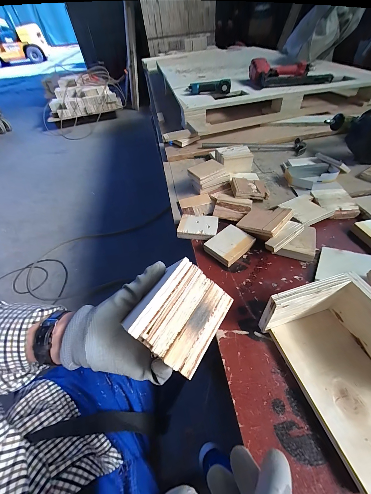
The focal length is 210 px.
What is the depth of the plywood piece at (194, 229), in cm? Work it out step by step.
Opposite edges: (177, 226), (217, 229)
Real size ≈ 9.7 cm
Apparent size = √((217 − 177)² + (229 − 226)²) = 40 px
Depth = focal length × real size ÷ apparent size = 210 × 9.7 ÷ 40 = 50.9 cm
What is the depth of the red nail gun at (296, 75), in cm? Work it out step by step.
Opposite edges: (248, 75), (333, 75)
Real size ≈ 38.0 cm
Apparent size = 333 − 248 = 85 px
Depth = focal length × real size ÷ apparent size = 210 × 38.0 ÷ 85 = 93.9 cm
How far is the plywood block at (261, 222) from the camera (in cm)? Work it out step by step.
Opposite edges: (236, 224), (285, 224)
Real size ≈ 10.8 cm
Apparent size = 285 − 236 = 49 px
Depth = focal length × real size ÷ apparent size = 210 × 10.8 ÷ 49 = 46.3 cm
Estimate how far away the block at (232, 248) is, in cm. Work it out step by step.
Opposite edges: (213, 257), (244, 231)
Real size ≈ 8.7 cm
Apparent size = √((244 − 213)² + (257 − 231)²) = 40 px
Depth = focal length × real size ÷ apparent size = 210 × 8.7 ÷ 40 = 45.7 cm
